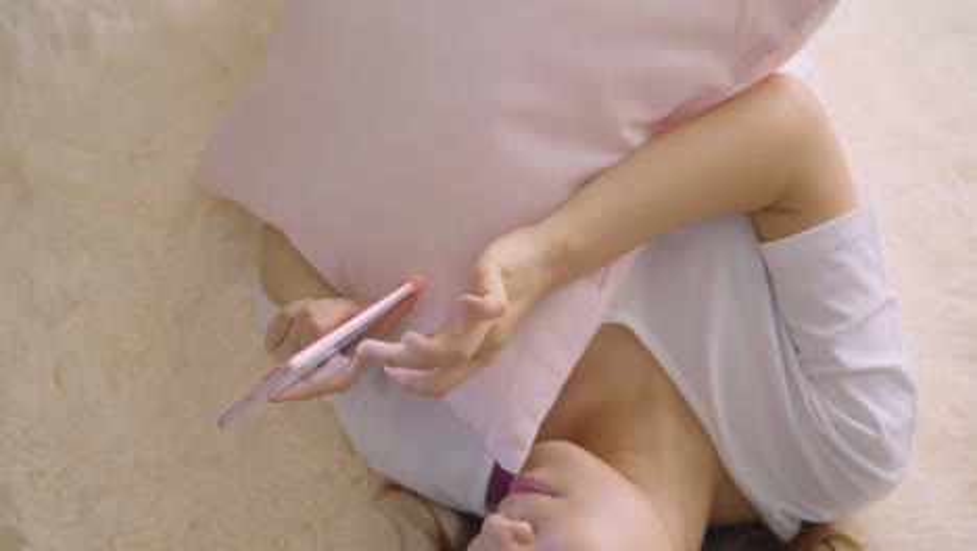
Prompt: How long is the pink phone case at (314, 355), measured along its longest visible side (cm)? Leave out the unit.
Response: 14.5

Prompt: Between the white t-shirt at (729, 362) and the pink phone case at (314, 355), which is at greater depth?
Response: white t-shirt

